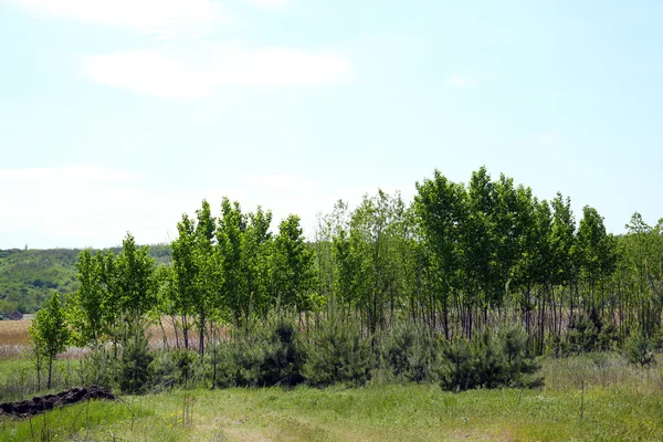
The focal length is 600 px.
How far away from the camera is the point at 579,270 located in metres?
48.0

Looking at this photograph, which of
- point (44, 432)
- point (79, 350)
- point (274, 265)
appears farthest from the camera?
point (79, 350)

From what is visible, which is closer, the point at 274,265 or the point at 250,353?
the point at 250,353

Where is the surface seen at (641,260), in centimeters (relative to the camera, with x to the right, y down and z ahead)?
(2577, 326, 4966)

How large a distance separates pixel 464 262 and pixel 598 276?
16.1 m

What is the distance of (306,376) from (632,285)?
3758 centimetres

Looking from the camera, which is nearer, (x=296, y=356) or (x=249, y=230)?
(x=296, y=356)

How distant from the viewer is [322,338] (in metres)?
26.9

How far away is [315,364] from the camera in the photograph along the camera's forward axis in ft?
87.9

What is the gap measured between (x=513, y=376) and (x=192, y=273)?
2472cm

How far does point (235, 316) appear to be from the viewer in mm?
39625

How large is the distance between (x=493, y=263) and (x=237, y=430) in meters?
27.7

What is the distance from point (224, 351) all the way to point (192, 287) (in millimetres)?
12292

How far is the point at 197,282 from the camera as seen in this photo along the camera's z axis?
4075 cm

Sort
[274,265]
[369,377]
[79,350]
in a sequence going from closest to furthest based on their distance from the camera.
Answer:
[369,377] < [274,265] < [79,350]

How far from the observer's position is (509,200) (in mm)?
43062

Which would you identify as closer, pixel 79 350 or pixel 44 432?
pixel 44 432

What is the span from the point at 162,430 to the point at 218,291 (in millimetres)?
23534

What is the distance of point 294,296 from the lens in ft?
129

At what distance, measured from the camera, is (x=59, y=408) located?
1806 cm

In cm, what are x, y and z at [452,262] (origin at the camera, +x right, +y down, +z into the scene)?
(833, 285, 4112)

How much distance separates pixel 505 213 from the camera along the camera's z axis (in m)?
42.9

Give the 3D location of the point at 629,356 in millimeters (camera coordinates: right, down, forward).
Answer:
(16191, 7360, 32469)
